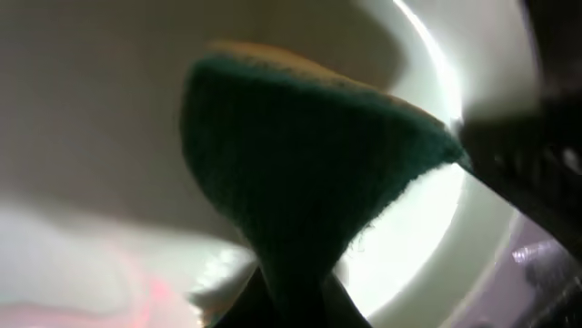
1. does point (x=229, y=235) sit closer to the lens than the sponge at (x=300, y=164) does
no
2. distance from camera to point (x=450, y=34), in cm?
8.3cm
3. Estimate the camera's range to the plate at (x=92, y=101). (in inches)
2.8in
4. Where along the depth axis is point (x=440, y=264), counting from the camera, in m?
0.130m
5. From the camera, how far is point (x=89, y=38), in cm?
6.5cm
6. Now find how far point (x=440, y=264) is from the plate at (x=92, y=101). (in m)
0.142m
